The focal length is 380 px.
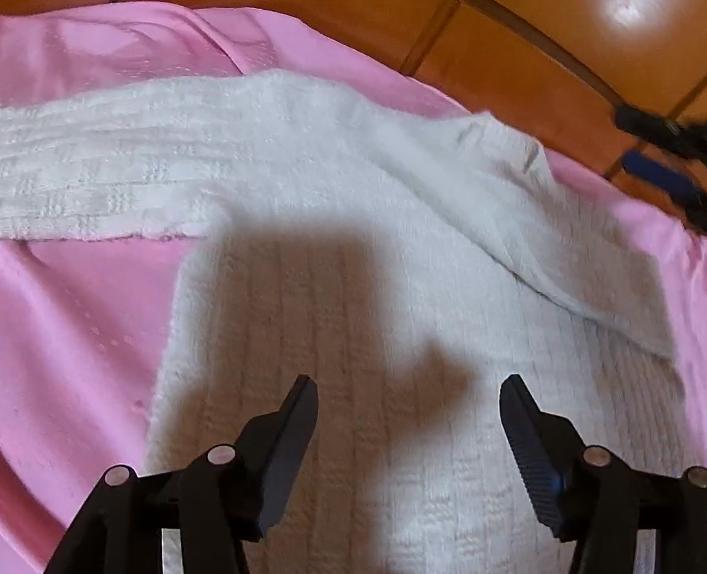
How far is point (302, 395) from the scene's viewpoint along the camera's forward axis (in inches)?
4.05

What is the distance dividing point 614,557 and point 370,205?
0.212 metres

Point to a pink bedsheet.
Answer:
[39,340]

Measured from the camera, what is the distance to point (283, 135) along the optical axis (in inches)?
8.80

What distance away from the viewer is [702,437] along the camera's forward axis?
0.927ft

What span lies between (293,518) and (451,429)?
87mm

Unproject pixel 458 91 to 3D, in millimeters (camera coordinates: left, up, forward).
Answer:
(-125, 248, 414)

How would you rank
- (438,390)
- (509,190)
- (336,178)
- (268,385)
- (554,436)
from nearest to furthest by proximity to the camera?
(554,436), (268,385), (438,390), (336,178), (509,190)

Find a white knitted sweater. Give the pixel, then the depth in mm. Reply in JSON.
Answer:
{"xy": [407, 309], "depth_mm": 197}

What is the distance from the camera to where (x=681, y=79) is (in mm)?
328

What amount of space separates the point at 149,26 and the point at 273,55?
0.458 ft

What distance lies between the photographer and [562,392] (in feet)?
0.697

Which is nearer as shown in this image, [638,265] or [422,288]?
[422,288]

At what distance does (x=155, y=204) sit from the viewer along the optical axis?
0.177 meters

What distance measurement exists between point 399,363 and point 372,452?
0.153 feet

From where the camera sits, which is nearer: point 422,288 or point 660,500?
point 660,500

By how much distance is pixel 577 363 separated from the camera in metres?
0.234

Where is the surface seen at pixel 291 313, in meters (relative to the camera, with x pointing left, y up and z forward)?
(0.029, -0.012, 0.172)

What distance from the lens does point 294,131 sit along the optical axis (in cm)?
22.9
